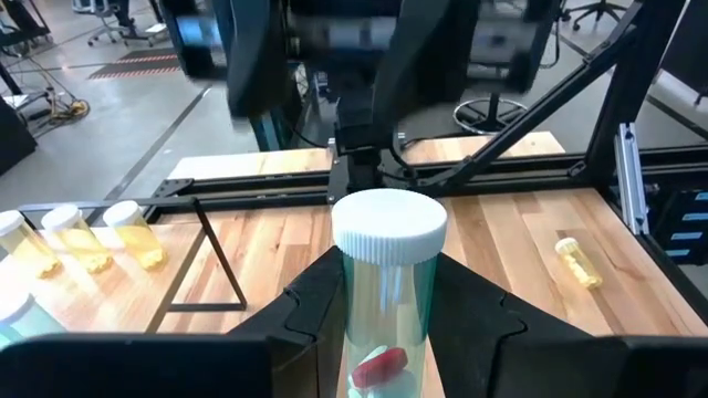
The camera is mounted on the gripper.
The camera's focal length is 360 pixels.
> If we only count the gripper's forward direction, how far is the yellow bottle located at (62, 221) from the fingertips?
~0.172 meters
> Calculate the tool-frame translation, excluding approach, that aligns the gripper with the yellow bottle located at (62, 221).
left 0.253 meters, then down 0.060 meters
